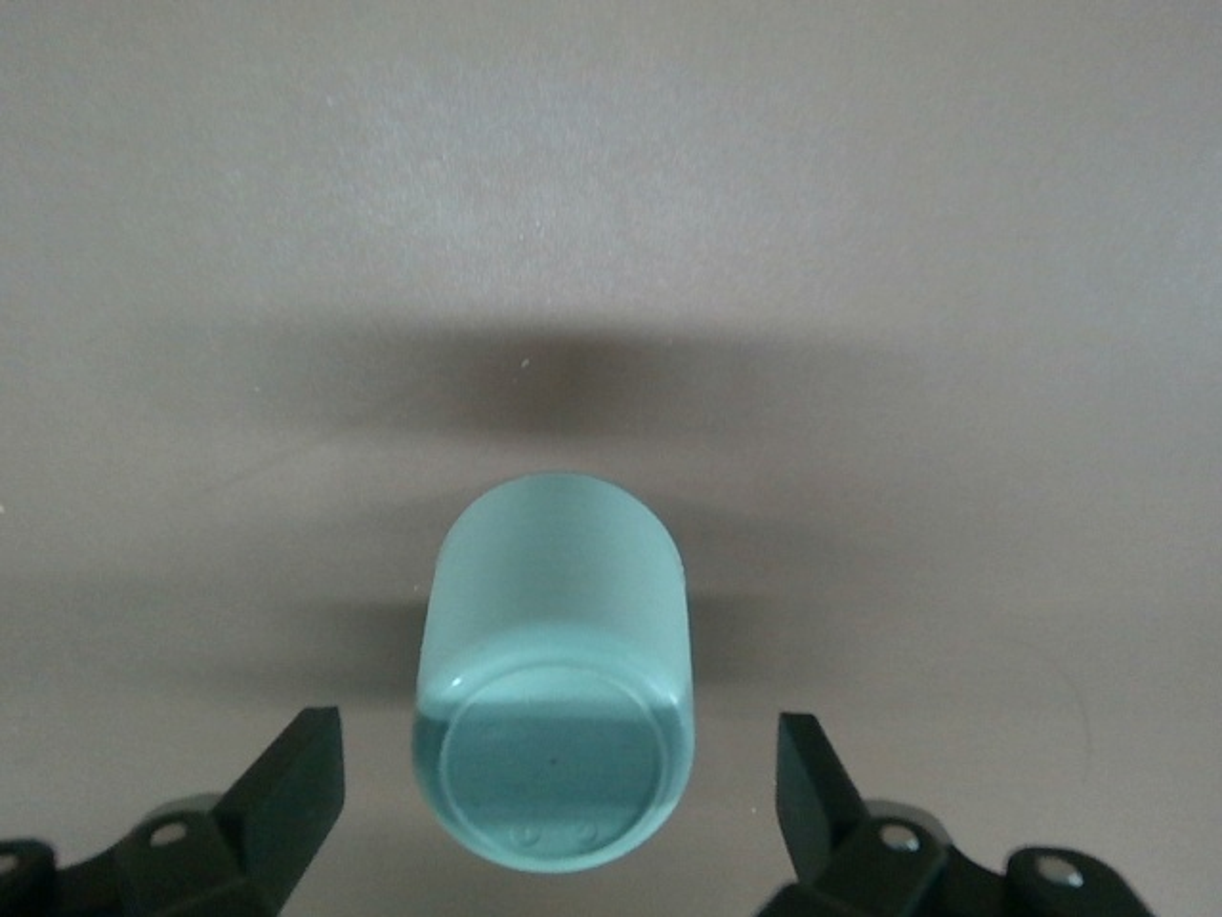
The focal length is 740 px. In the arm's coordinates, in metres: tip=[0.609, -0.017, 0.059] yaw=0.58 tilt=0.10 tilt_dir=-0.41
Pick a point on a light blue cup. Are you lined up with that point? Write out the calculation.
Light blue cup: at (554, 744)
Spot straight below the gripper: (567, 730)
Error right in the image: about -0.002 m
Error up in the image: about 0.010 m
Image right, in the arm's axes = (cos(yaw), sin(yaw)) = (cos(0.58), sin(0.58)) = (0.836, 0.548)
Image up, in the arm's axes = (-sin(yaw), cos(yaw)) = (-0.548, 0.836)
Move = error right * image right + error up * image up = -0.002 * (0.836, 0.548) + 0.010 * (-0.548, 0.836) = (-0.007, 0.007) m
Goal = tip + move = (0.609, -0.017) + (-0.007, 0.007) = (0.602, -0.010) m
Length of the move = sqrt((-0.007)^2 + 0.007^2) = 0.010 m
Lined up (within 0.02 m)? 0.010 < 0.02, so yes
